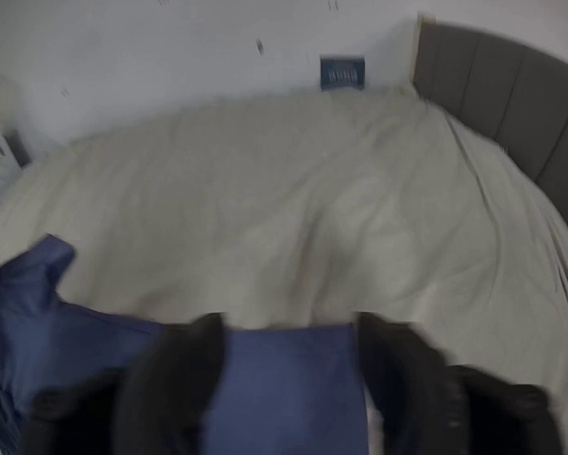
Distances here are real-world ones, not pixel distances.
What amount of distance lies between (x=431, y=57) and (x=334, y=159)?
1.978 ft

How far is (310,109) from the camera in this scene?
55.1 centimetres

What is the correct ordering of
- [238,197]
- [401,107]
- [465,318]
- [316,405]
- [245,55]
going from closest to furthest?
[316,405], [465,318], [238,197], [401,107], [245,55]

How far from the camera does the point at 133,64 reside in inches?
25.23

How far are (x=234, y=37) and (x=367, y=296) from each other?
895 millimetres

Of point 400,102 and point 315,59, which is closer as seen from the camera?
point 400,102

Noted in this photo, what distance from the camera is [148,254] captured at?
286mm

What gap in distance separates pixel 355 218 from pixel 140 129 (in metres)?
0.703

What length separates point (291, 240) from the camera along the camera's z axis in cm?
27.7

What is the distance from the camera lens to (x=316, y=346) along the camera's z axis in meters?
0.199

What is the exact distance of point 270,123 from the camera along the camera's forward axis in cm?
50.3

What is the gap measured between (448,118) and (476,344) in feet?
1.767

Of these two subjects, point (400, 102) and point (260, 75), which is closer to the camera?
point (400, 102)

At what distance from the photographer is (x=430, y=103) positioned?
0.531 meters

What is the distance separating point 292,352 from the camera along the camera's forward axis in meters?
0.197

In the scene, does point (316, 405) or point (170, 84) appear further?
point (170, 84)

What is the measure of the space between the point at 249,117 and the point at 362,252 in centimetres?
46.0

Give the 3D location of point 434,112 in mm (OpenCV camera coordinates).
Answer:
(407, -310, 485)

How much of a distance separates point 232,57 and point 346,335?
2.996ft

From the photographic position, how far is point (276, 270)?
0.255 metres

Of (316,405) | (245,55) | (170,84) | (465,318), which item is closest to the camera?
(316,405)

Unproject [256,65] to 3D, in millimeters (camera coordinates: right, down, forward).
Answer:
(-108, -602, 716)

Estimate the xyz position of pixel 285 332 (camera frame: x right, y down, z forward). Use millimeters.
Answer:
(0, 102, 210)
